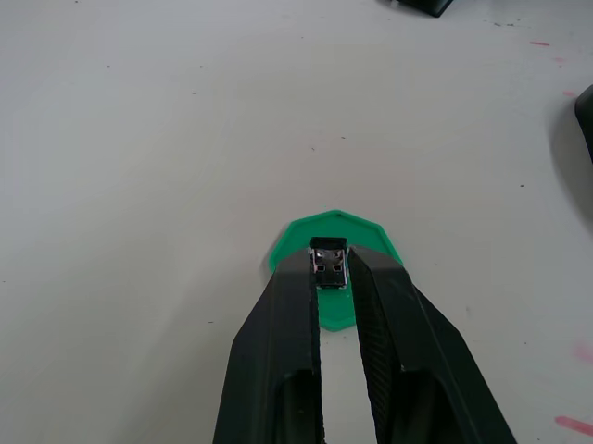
In camera coordinates, the receiver seen at (328,262) has a depth of 12 cm.
In camera coordinates, the point at (527,129) has a depth of 19 cm.
In camera coordinates, the green disc seen at (338,223) has a depth of 15 cm.
In camera coordinates, the point at (577,408) has a depth of 11 cm.
In camera coordinates, the point at (158,369) has a depth of 12 cm.
